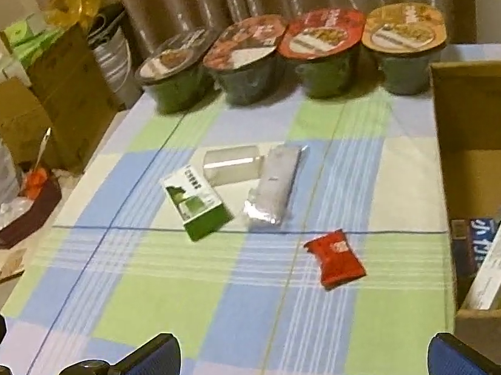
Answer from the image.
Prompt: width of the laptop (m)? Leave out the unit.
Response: Laptop not found.

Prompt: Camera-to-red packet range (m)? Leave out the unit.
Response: 0.470

